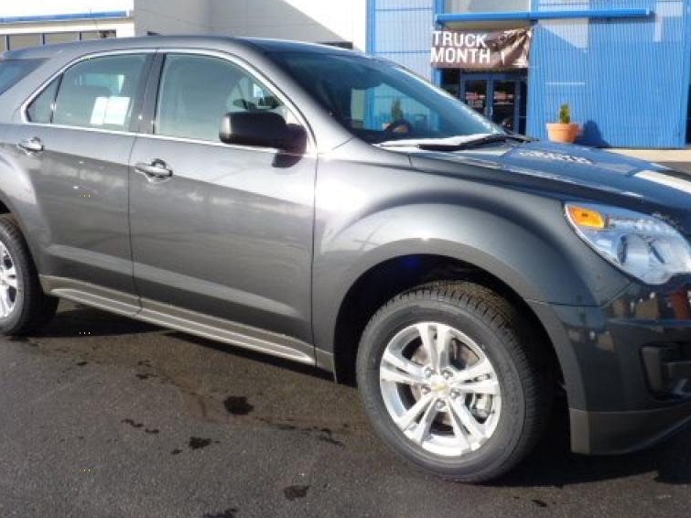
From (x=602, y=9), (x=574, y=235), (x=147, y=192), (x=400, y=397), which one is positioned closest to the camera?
(x=574, y=235)

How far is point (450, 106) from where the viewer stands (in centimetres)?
414

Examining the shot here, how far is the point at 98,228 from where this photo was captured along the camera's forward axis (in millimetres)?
3905

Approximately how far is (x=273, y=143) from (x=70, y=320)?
2.59m

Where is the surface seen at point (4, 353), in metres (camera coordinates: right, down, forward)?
(-2.02, 0.56, 4.38)

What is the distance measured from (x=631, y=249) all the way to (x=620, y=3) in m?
21.2

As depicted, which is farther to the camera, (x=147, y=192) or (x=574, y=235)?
(x=147, y=192)

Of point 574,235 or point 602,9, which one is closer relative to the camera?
point 574,235

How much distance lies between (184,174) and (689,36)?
69.0ft

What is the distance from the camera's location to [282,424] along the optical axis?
348cm

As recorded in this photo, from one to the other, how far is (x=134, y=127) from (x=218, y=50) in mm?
630

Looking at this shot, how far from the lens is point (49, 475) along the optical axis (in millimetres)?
3018

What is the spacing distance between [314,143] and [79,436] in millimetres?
1692

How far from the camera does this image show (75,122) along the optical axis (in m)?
4.14

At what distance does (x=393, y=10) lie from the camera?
23278mm

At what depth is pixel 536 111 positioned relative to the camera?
72.9 ft

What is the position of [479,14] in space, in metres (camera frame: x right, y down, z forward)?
(4.16, -7.61, 22.18)

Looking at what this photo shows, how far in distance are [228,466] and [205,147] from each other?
1.48 m

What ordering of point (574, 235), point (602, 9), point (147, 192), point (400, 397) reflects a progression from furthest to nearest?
1. point (602, 9)
2. point (147, 192)
3. point (400, 397)
4. point (574, 235)

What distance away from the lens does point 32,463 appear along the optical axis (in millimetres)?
3108

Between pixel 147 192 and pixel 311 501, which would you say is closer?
pixel 311 501

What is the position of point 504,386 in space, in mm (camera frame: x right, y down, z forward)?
(598, 478, 2734)

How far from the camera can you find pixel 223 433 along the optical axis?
3382mm
